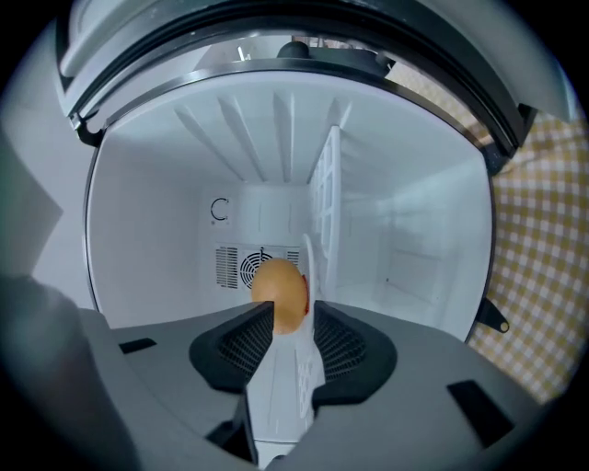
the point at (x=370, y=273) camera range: 278 mm
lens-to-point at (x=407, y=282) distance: 196 mm
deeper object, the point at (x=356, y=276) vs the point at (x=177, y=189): The point at (x=356, y=276)
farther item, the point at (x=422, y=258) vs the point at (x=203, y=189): The point at (x=203, y=189)
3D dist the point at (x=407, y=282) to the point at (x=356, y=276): 104 mm
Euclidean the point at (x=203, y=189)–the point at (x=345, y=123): 280 mm
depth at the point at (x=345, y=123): 96 mm
